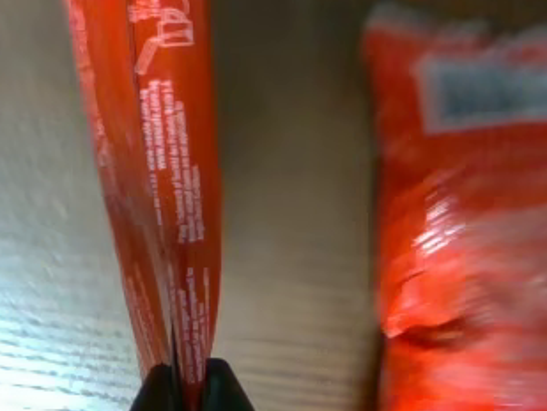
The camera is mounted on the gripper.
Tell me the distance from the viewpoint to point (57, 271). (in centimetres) 17.0 cm
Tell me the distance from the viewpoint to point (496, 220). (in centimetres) 17.0 cm
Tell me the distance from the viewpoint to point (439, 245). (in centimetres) 17.1 cm
